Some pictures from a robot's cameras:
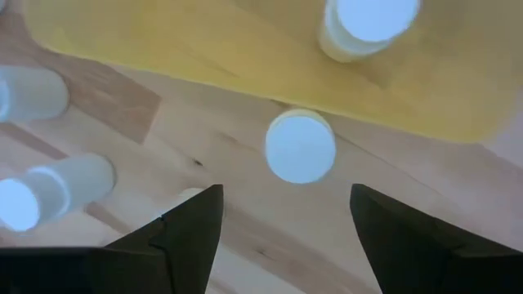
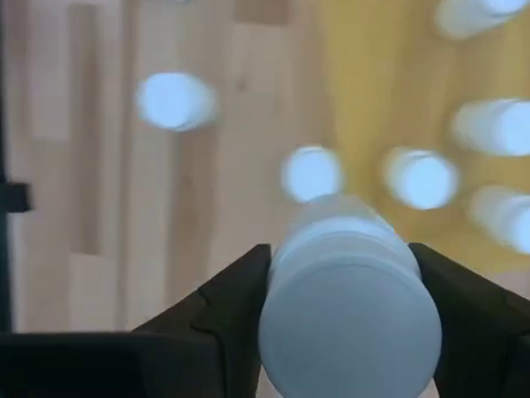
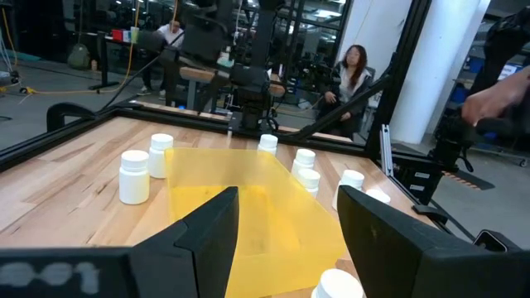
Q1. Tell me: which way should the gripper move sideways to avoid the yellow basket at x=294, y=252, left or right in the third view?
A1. Left.

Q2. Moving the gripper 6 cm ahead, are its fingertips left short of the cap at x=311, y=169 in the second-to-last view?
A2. Yep.

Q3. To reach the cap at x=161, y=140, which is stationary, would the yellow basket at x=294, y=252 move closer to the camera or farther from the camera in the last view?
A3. Farther.

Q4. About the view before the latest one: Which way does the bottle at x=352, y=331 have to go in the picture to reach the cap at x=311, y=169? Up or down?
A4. Up.

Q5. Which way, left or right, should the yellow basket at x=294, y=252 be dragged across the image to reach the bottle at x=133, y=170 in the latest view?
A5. Left.

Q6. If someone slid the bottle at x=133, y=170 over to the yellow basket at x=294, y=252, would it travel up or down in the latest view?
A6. Down.

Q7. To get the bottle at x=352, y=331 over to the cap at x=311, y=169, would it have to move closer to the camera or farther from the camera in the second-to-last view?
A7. Farther.

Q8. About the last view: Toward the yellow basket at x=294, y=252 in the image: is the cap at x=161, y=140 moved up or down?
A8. Down.

